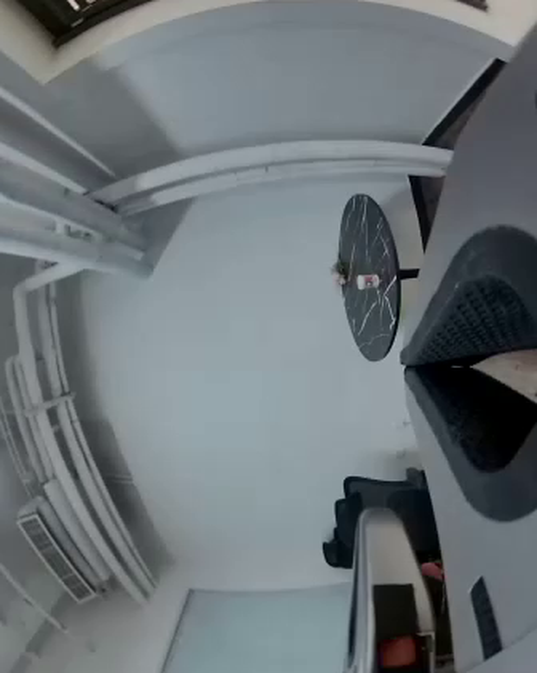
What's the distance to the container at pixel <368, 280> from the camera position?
Estimated at 0.97 meters.
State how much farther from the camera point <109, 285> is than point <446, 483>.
Point <109, 285> sits 1.70 meters further back.
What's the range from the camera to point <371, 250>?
I'd estimate 0.99 meters.
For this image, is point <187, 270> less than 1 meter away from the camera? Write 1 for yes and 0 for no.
0
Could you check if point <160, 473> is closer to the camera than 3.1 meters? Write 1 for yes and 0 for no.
1
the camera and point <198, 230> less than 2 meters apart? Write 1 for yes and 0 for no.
1
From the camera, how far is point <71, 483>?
Its depth is about 1.33 meters.
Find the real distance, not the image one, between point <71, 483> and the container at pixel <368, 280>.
roughly 2.33 meters
